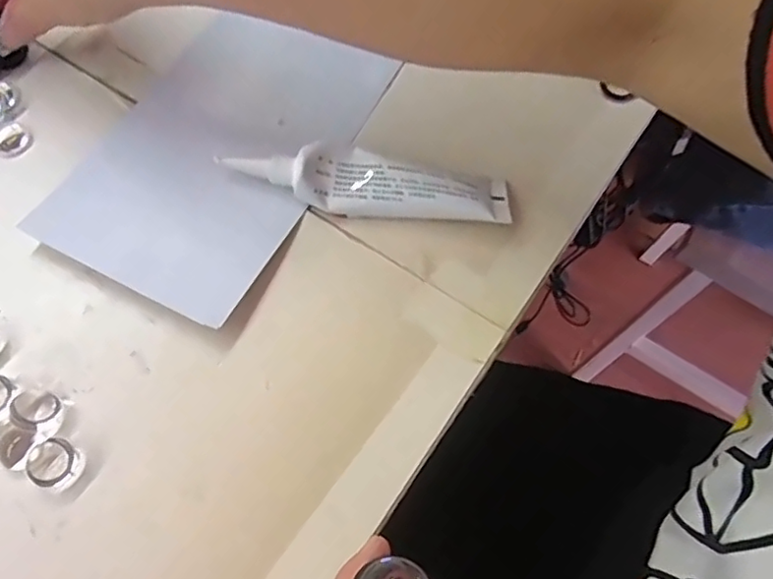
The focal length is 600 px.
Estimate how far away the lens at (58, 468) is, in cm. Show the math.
Edges: (71, 442), (35, 485)
Physical span: about 2.4 cm
Apparent span = sqrt((71 - 35)^2 + (485 - 442)^2) = 56 px
Distance from the camera = focal length * physical span / apparent span = 600 * 2.4 / 56 = 25.7 cm
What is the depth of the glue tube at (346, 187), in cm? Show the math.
Edges: (219, 163), (510, 204)
Physical span: about 15.1 cm
Apparent span = sqrt((510 - 219)^2 + (204 - 163)^2) = 294 px
Distance from the camera = focal length * physical span / apparent span = 600 * 15.1 / 294 = 30.8 cm
